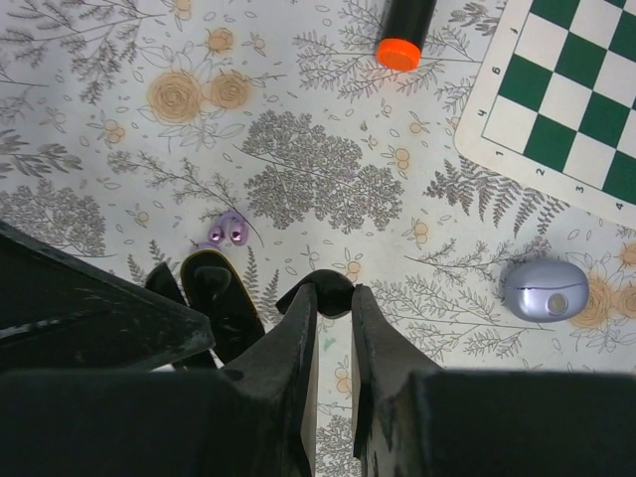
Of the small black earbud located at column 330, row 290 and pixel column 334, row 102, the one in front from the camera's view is the small black earbud located at column 330, row 290.
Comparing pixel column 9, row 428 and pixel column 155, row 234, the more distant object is pixel column 155, row 234.
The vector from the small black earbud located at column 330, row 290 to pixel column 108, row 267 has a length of 24.2 cm.
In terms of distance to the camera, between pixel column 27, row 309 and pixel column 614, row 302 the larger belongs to pixel column 614, row 302.
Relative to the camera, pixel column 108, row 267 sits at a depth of 32.6 cm.
